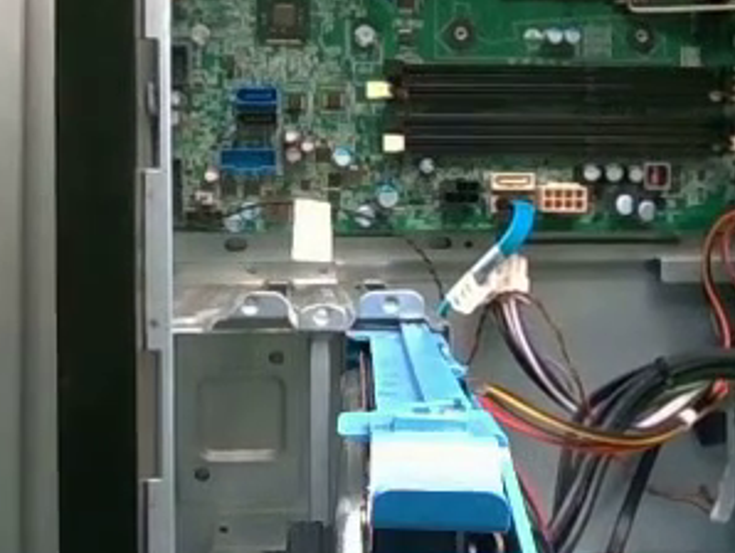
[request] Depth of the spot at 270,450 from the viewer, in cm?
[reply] About 41.8 cm
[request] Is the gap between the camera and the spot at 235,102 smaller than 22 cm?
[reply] No
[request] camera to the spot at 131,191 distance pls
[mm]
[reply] About 234 mm
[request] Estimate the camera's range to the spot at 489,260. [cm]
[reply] About 35.2 cm
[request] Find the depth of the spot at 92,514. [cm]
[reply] About 23.8 cm
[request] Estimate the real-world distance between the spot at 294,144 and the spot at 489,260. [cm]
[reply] About 9.4 cm
